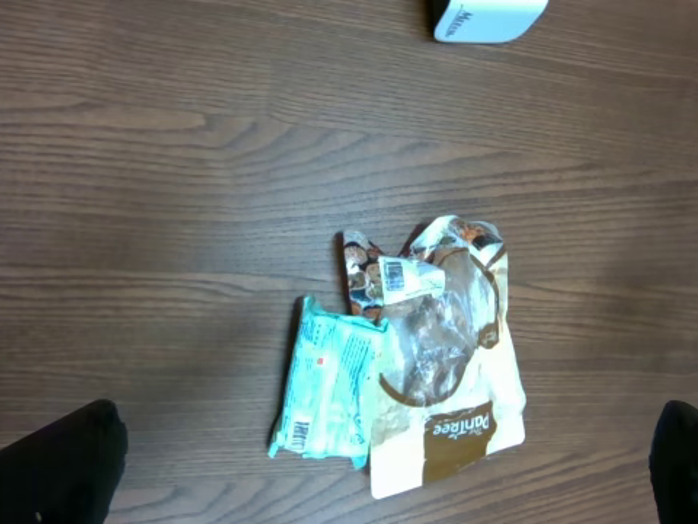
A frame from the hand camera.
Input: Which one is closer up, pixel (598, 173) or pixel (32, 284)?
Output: pixel (32, 284)
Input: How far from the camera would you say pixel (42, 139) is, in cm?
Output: 34.2 centimetres
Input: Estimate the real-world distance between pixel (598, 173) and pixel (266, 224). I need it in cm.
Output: 32.4 centimetres
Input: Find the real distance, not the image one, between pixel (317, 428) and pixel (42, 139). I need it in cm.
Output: 29.1 centimetres
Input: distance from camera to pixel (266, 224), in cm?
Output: 37.8 centimetres
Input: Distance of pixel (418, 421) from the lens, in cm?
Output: 37.5 centimetres
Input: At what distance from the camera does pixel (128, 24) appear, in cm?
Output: 35.6 centimetres
